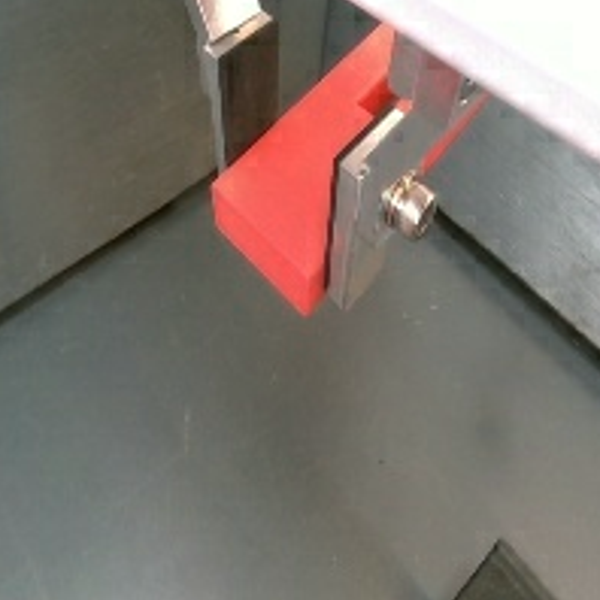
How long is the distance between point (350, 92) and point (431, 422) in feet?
0.42

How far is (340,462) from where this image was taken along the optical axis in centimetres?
21.4

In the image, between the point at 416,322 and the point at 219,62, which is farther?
the point at 416,322

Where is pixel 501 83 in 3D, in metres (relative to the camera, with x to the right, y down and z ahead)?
(0.028, -0.023, 0.068)

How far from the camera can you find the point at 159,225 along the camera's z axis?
26.9cm

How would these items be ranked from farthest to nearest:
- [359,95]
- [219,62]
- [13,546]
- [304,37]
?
[304,37]
[13,546]
[359,95]
[219,62]

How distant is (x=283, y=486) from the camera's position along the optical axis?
206mm

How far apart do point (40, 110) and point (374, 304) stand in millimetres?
186

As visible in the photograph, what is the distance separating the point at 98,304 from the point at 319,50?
7.64 inches

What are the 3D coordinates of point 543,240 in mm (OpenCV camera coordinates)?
(132, -24, 263)

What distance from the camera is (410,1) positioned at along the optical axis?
0.237 feet

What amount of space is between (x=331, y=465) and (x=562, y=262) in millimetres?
151

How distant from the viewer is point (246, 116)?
142mm

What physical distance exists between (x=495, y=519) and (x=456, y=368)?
0.06 meters

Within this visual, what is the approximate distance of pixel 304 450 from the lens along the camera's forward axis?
8.48 inches

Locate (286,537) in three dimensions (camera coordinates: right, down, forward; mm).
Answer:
(-6, 75, 196)

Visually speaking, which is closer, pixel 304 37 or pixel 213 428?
pixel 213 428

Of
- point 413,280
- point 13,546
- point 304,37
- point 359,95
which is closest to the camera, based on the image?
point 359,95

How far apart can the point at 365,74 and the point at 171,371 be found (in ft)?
0.44

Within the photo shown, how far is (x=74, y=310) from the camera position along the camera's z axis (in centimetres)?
23.5

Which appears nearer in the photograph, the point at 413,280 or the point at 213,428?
the point at 213,428

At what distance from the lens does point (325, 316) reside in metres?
0.25

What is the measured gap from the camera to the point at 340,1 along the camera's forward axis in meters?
0.32
